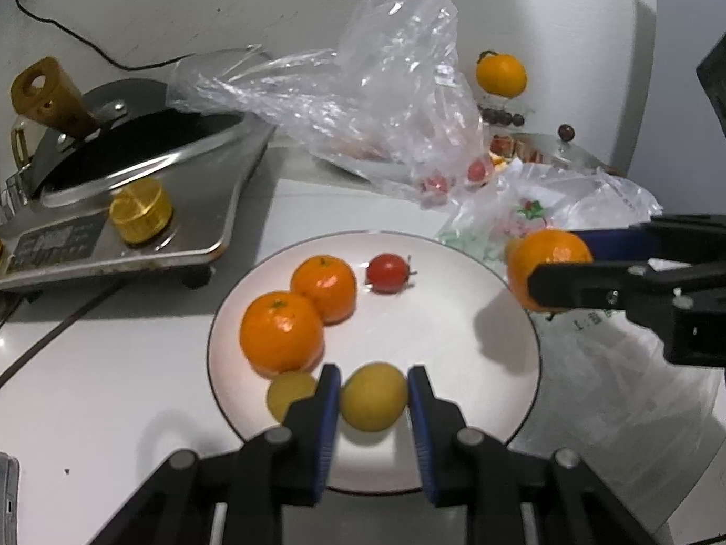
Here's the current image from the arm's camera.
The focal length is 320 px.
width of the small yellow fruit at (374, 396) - 2.3 cm
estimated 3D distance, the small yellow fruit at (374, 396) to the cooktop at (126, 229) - 15.9 cm
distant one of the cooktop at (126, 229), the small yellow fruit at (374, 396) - the cooktop
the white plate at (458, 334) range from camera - 19.4 cm
